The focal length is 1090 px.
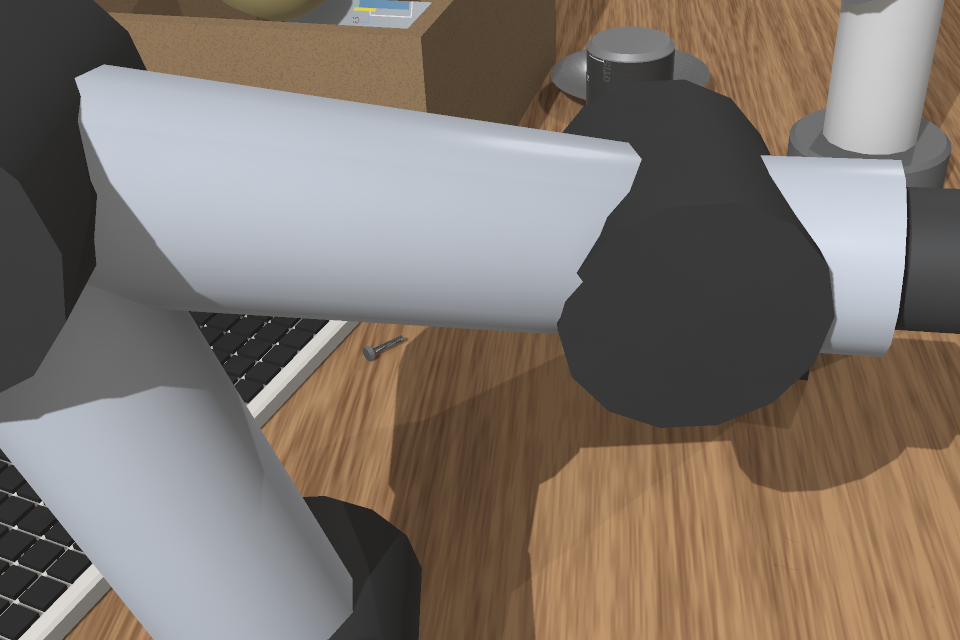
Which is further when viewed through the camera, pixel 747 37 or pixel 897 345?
pixel 747 37

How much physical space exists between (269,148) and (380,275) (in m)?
0.05

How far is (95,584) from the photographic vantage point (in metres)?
0.54

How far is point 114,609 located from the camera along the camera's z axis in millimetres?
543

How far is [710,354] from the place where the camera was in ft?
1.12

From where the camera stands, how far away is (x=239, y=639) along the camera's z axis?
0.34 metres

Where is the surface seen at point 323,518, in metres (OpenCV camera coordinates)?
(-0.057, 0.073, 0.400)

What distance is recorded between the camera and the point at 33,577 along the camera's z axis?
1.774 ft

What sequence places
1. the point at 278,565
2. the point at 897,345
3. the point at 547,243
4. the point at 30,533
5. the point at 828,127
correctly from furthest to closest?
1. the point at 828,127
2. the point at 897,345
3. the point at 30,533
4. the point at 278,565
5. the point at 547,243

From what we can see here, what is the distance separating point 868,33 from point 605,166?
54.2 cm

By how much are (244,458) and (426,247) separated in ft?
0.28

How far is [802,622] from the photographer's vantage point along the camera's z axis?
517 millimetres

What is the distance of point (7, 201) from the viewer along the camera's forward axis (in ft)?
0.77

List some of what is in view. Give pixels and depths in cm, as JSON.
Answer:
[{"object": "bolt", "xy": [373, 351], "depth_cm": 70.0}]

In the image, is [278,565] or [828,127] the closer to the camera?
[278,565]

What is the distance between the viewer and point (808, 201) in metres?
0.34

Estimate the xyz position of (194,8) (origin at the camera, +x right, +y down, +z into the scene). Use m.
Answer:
(-0.255, -0.278, 0.974)

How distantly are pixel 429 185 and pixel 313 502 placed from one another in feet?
0.51
